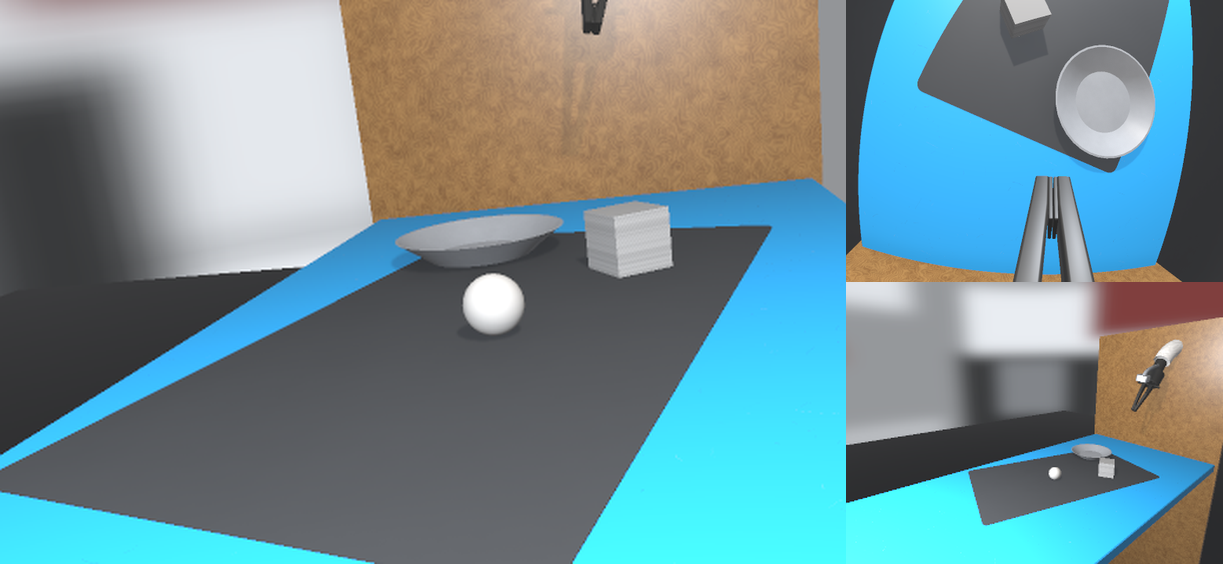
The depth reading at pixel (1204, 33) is 1440 mm.
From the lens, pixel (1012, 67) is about 315 mm away.
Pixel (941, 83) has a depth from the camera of 298 mm.
